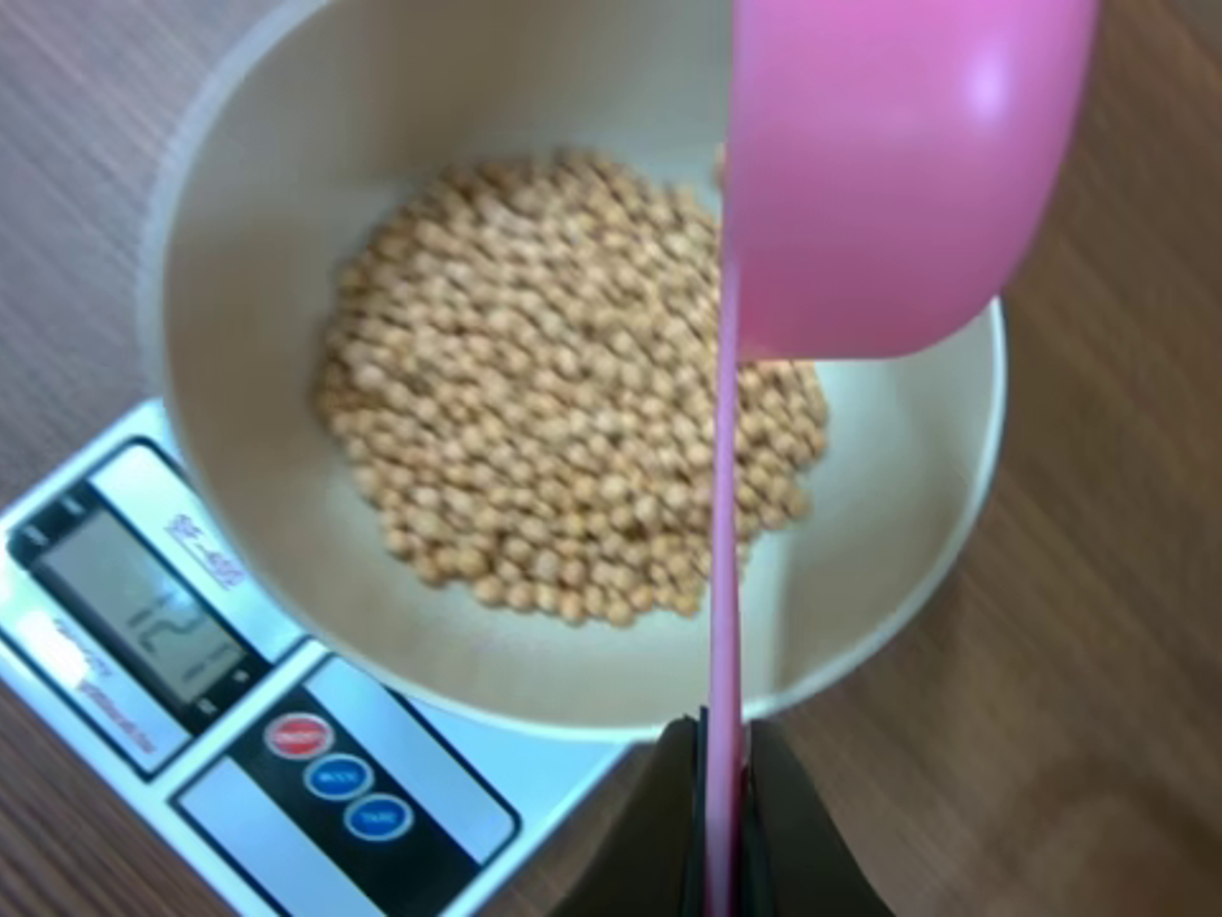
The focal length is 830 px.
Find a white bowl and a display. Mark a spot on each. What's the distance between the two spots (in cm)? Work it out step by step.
White bowl: at (367, 90), depth ≈ 18.0 cm
Display: at (164, 627), depth ≈ 20.3 cm
Gap in the image plane ≈ 13.7 cm
Depth gap = 20.3 − 18.0 = 2.3 cm
Distance = √(gap in the image plane² + depth gap²) = √(13.7² + 2.3²) = 13.9 cm
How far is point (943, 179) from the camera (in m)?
0.099
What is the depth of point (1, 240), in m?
0.227
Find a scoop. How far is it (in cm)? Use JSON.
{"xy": [905, 100], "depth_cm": 9.5}
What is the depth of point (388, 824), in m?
0.207
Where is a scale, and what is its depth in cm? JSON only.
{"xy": [344, 801], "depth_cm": 20.6}
